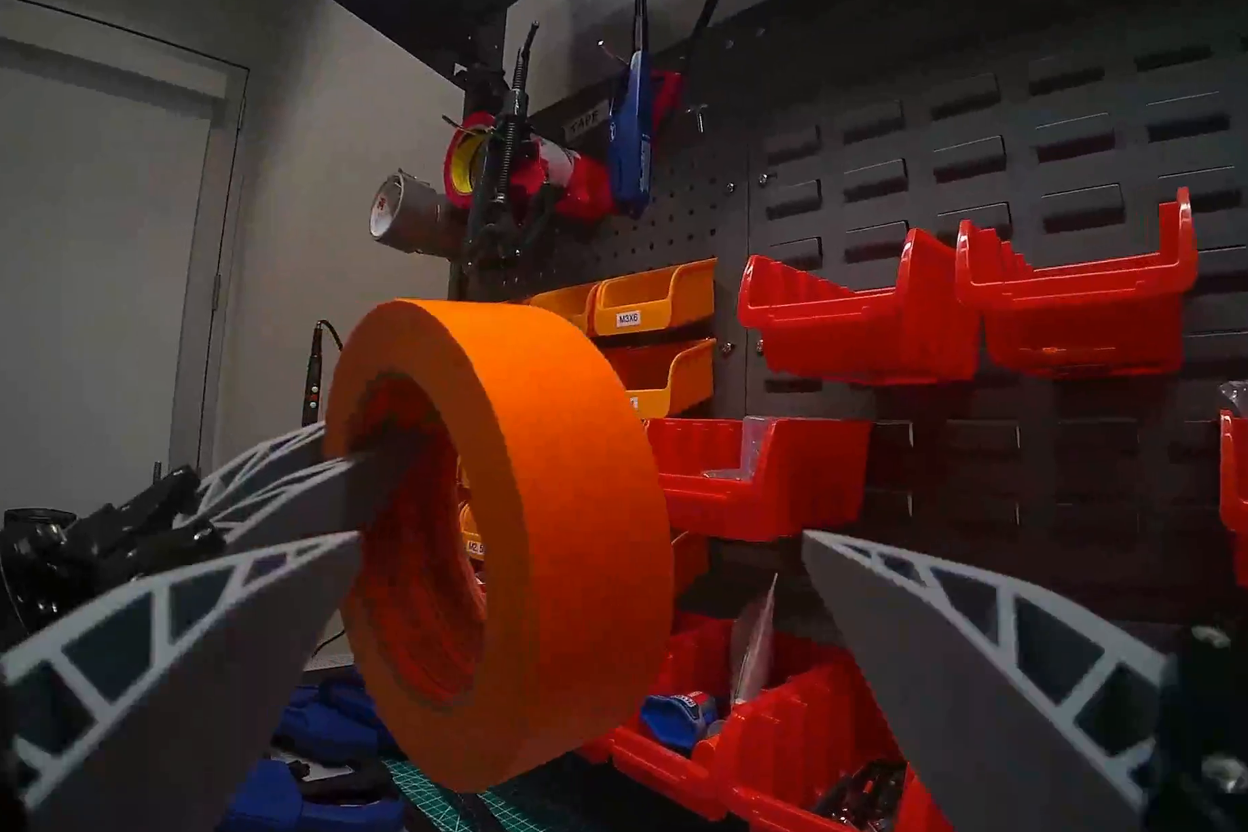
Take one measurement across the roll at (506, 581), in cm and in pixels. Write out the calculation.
Actual size ~ 10.2 cm
Edges: (477, 303), (527, 771)
Size in the image = sqrt((527 - 477)**2 + (771 - 303)**2) = 471 px
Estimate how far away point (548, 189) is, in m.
0.588
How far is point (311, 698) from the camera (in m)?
0.602
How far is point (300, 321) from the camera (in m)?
1.700
